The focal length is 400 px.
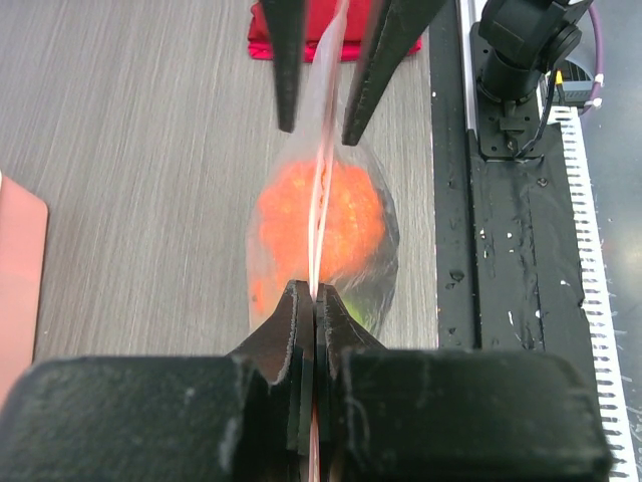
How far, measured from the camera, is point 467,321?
0.416 metres

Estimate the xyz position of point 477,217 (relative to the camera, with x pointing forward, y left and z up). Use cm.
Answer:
(43.6, -17.3, 2.9)

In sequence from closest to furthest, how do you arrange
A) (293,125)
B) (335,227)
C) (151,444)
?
(151,444)
(293,125)
(335,227)

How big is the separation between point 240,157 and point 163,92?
15.9cm

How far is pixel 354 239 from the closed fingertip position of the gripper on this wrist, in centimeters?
9.8

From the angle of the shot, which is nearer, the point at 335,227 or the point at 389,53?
the point at 389,53

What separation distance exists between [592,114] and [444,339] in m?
0.321

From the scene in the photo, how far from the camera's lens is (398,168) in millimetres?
466

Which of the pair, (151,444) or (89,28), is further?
(89,28)

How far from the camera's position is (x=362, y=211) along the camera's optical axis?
9.69 inches

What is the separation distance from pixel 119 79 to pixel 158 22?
0.359 ft

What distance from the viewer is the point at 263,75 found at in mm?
528

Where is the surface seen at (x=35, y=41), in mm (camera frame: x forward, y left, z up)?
(592, 435, 306)

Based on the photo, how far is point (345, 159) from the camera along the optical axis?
0.835ft

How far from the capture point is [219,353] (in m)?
0.418

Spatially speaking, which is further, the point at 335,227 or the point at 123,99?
the point at 123,99

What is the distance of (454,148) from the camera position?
47.9 cm

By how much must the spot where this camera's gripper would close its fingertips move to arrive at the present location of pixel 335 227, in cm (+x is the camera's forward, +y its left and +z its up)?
(8.7, -1.1, 2.8)

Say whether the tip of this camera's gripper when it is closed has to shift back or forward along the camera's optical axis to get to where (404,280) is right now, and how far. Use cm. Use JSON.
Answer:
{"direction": "forward", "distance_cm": 27.4}

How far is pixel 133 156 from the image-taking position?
1.668 ft

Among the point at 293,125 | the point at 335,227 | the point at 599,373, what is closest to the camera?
the point at 293,125

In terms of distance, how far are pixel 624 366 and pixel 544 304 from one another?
0.289 ft

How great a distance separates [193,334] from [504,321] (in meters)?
0.327

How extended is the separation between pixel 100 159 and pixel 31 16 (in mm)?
309

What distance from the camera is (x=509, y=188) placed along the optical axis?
44.1 cm

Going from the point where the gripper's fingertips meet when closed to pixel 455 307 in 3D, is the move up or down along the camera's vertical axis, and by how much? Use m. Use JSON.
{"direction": "down", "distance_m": 0.051}

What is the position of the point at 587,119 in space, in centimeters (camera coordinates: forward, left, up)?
(46.0, -31.4, 14.5)
